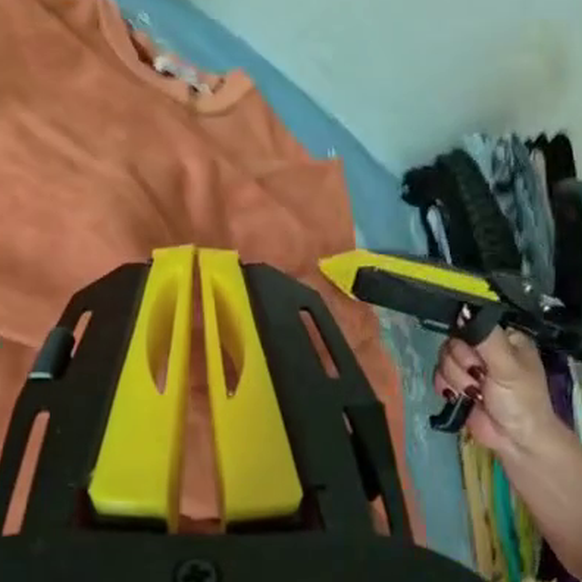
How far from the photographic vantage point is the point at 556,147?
106.5 cm

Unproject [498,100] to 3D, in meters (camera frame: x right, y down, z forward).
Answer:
(0.700, -0.590, 1.180)

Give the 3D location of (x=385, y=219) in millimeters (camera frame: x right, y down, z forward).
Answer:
(268, -194, 1133)

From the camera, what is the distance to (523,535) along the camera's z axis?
2.873 feet

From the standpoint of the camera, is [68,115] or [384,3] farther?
[384,3]

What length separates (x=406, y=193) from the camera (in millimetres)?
1378

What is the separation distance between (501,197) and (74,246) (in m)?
1.201

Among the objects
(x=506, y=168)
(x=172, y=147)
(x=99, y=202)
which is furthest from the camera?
(x=506, y=168)

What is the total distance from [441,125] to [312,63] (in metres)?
0.520

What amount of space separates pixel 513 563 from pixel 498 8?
1.394m

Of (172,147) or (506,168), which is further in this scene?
(506,168)

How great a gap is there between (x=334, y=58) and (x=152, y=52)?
60.6 cm

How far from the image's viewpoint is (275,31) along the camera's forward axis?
86.2 cm

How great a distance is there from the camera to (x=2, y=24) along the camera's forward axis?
0.258 metres

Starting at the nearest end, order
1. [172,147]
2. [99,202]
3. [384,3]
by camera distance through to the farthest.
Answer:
[99,202]
[172,147]
[384,3]

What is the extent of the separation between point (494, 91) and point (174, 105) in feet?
3.623

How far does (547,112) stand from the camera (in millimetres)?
1259

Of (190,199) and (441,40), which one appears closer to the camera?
(190,199)

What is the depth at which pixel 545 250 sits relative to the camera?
1054mm

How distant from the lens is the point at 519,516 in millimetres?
896

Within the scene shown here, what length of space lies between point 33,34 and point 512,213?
1224 mm

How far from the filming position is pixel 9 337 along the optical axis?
24.0 cm

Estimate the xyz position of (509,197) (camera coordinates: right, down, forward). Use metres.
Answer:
(0.658, -0.262, 1.134)
